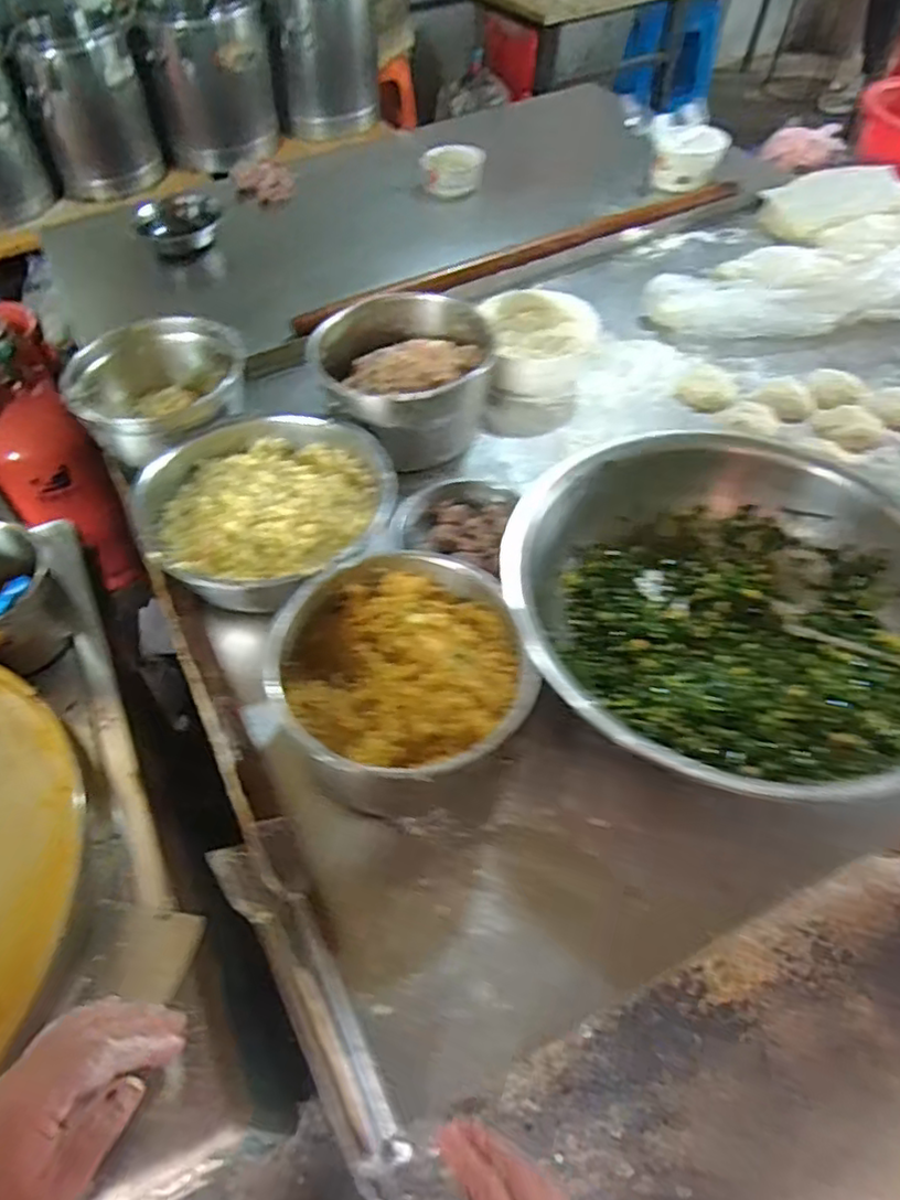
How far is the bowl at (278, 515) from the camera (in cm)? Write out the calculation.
Opposite edges: (128, 503), (396, 503)
True span: about 29.5 cm
Span in the image = 396 - 128 = 268 px
Focal length: about 710 px
Distance = focal length * true span / span in the image = 710 * 29.5 / 268 = 78.2 cm
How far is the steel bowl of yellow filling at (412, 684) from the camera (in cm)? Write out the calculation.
Opposite edges: (248, 710), (532, 708)
True span: about 25.1 cm
Span in the image = sqrt((532 - 248)^2 + (710 - 708)^2) = 284 px
Distance = focal length * true span / span in the image = 710 * 25.1 / 284 = 62.8 cm
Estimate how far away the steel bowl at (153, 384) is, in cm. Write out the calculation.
Opposite edges: (81, 423), (238, 334)
True span: about 22.2 cm
Span in the image = sqrt((238 - 81)^2 + (423 - 334)^2) = 180 px
Distance = focal length * true span / span in the image = 710 * 22.2 / 180 = 87.6 cm
